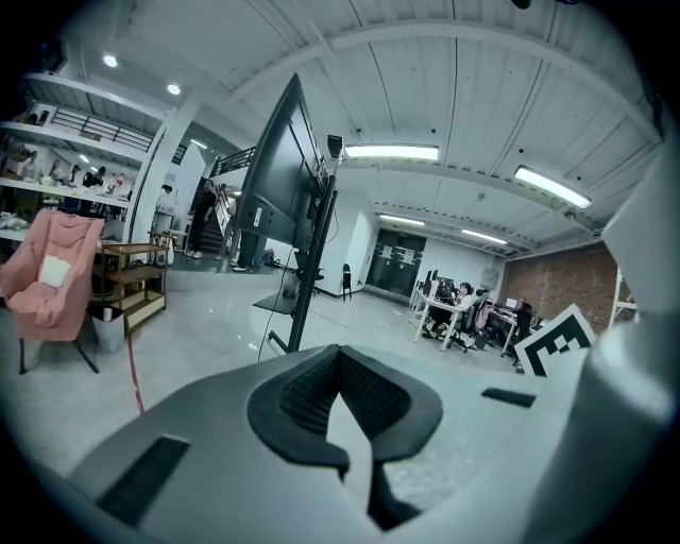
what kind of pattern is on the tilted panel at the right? it has a blocky black and white pattern, like a square marker code.
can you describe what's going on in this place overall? it's a big, bright indoor workspace with a white ceiling and a shiny pale floor, seen through a fisheye lens with a gripper in front. a large screen on a stand is near the middle, with a pink armchair and shelves to the left. people are sitting at desks on the right by a brick wall, and a few others are standing in the back left.
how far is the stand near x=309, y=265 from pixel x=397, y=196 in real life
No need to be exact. Approximately 12 feet.
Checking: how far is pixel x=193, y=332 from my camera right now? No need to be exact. Approximately 4 feet.
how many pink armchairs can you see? there's one pink armchair, over on the left.
